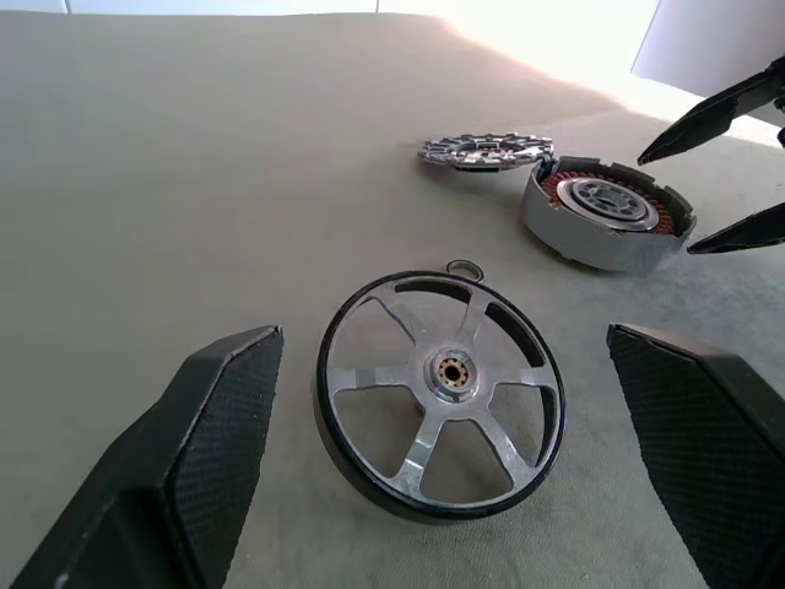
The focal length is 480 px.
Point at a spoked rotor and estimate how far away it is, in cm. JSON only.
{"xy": [438, 411], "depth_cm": 13.2}
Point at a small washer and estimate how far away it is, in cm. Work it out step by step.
Location: (461, 265)
Endpoints: (447, 263), (484, 273)
Size in the image = √((484 - 447)² + (273 - 263)²) = 38 px
Actual size ≈ 1.8 cm
Distance = focal length · actual size / size in the image = 480 · 1.8 / 38 = 22.7 cm
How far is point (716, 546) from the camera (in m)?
0.068
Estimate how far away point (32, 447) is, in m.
0.134
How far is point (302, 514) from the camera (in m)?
0.130
